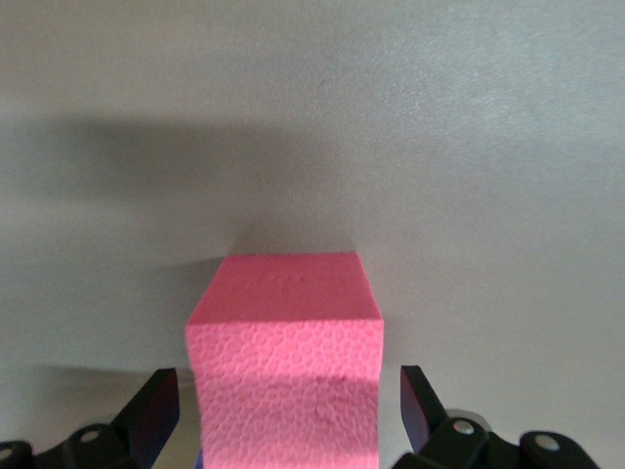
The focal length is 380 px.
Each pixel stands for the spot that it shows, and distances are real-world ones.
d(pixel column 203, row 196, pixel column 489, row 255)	12.6 cm
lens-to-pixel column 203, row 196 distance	15.6 cm
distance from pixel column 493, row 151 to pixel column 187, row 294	14.4 cm
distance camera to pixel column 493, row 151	15.2 cm
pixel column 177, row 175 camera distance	15.3 cm
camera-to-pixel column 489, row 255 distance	16.5 cm
